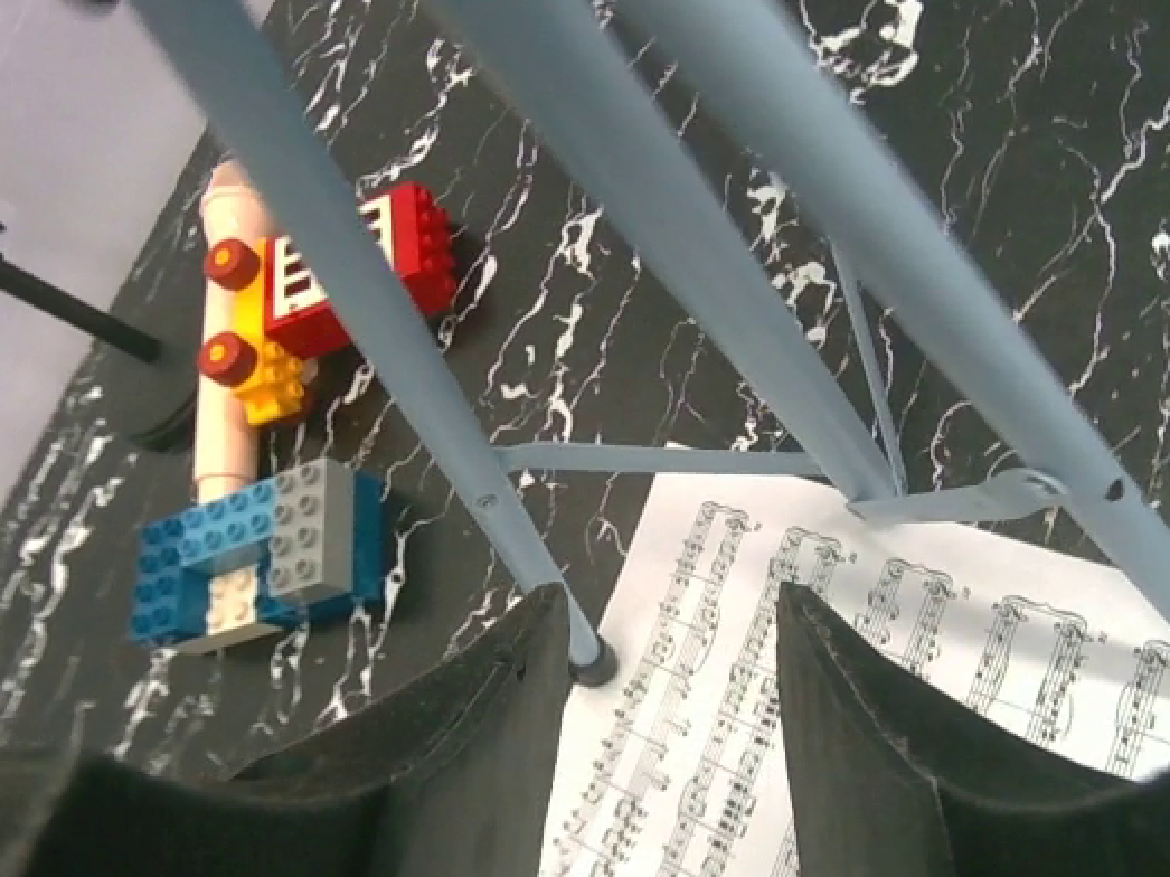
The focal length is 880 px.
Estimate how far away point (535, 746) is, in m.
0.12
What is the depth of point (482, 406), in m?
0.44
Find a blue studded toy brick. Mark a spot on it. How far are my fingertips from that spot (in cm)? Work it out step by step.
Where the fingertips would meet: pixel (670, 611), depth ≈ 14.9 cm
Blue studded toy brick: pixel (227, 531), depth ≈ 42.6 cm
Ahead = object depth - fingertip depth = 42.6 - 14.9 = 27.7 cm
Right of the fingertips ≈ -22.0 cm
Down from the fingertips ≈ -0.2 cm
Total distance = sqrt(ahead^2 + right^2 + down^2) = sqrt(27.7^2 + (-22.0)^2 + (-0.2)^2) = 35.4 cm
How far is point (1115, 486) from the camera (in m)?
0.16
